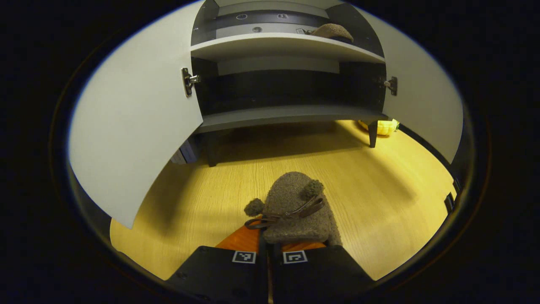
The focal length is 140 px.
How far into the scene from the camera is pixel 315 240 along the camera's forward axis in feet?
0.269

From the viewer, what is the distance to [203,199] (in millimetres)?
231

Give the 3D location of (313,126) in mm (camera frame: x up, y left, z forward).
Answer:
(114, -162, 464)

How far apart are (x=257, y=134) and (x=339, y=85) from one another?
0.411 m

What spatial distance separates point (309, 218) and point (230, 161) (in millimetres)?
267

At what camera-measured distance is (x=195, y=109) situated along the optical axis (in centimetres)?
21.1

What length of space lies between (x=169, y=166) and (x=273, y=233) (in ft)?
1.253

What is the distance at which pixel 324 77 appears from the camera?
419mm

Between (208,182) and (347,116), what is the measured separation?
35.3cm

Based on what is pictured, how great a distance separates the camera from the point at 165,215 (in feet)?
0.614

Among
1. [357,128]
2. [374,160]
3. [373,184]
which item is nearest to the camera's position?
[373,184]

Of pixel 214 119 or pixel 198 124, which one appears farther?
pixel 214 119

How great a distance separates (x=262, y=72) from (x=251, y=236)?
512 mm

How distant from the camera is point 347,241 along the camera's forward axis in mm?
138

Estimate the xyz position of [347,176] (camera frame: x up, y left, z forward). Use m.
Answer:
(-0.056, -0.170, 0.256)

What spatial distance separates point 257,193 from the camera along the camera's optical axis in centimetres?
24.3

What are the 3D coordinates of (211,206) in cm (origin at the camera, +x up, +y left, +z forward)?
(-11.2, 10.8, 21.8)

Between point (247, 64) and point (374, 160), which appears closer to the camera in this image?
point (374, 160)

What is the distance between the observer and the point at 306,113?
259 mm

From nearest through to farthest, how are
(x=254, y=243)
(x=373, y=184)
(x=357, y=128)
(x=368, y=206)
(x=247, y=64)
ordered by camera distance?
(x=254, y=243)
(x=368, y=206)
(x=373, y=184)
(x=247, y=64)
(x=357, y=128)

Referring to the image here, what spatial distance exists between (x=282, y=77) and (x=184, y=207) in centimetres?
53.1

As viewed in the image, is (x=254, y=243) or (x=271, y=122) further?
(x=271, y=122)

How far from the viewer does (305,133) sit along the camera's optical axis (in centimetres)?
42.5
